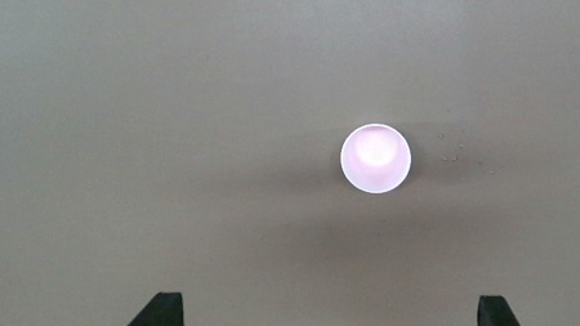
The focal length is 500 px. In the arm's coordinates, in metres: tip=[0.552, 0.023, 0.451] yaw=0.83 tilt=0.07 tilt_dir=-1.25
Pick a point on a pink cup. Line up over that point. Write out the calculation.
Pink cup: pixel (377, 157)
Where the gripper would land: (370, 111)
Error right in the image ≈ 0.008 m
Error up in the image ≈ -0.051 m
Image right, in the arm's axes = (cos(yaw), sin(yaw)) = (cos(0.83), sin(0.83)) = (0.675, 0.738)
Image up, in the arm's axes = (-sin(yaw), cos(yaw)) = (-0.738, 0.675)
Move = error right × image right + error up × image up = 0.008 × (0.675, 0.738) + (-0.051) × (-0.738, 0.675) = (0.043, -0.029) m
Goal = tip + move = (0.552, 0.023) + (0.043, -0.029) = (0.595, -0.006) m
Length of the move = √(0.043² + (-0.029)²) = 0.052 m
Lined up already (within 0.02 m)? 0.052 ≥ 0.02, so no
